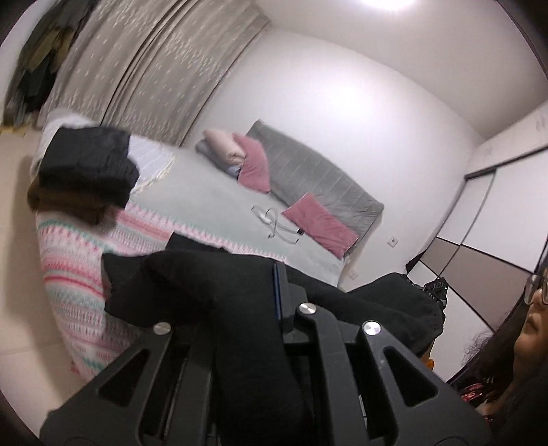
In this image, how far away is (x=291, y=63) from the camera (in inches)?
86.85

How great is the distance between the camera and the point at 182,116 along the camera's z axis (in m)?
2.383

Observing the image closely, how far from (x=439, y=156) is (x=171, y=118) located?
3.224 metres

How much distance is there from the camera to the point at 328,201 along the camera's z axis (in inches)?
79.75

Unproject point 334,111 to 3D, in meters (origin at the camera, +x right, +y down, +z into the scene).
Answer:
(0.758, -1.244, 2.075)

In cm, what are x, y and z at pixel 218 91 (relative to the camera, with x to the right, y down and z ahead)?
(-69.5, -184.1, 254.2)

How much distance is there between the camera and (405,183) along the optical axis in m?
1.848

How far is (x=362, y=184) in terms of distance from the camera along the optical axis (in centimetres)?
202.3

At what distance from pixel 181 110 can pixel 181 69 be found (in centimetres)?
58.4

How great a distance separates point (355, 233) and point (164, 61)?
8.979 ft

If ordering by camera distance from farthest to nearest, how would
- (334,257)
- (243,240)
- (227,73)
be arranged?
(227,73) > (334,257) > (243,240)

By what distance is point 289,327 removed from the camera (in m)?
0.076

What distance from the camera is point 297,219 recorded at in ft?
6.039

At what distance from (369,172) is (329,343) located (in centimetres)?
225.8

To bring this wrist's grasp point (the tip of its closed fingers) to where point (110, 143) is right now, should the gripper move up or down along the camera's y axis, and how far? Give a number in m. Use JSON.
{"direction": "up", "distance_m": 0.235}

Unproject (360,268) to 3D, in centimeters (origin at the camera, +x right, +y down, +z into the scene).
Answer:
(100.4, 50.0, 207.1)

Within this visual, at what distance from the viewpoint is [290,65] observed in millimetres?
2210

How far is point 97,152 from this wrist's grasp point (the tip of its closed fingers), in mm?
508

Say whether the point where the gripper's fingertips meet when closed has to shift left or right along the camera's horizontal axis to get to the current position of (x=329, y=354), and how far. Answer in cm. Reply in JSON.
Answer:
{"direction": "right", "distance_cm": 2.1}

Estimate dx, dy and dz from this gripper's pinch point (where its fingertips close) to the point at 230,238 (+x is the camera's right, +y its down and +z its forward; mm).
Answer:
(-168, 43, 837)

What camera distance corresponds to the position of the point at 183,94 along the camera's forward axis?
7.062ft

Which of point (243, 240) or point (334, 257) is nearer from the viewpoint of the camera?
point (243, 240)

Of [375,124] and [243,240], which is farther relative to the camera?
[375,124]

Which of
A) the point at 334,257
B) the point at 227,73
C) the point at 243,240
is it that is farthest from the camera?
the point at 227,73

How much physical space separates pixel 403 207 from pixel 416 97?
134.8 centimetres

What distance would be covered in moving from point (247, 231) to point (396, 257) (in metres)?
1.712
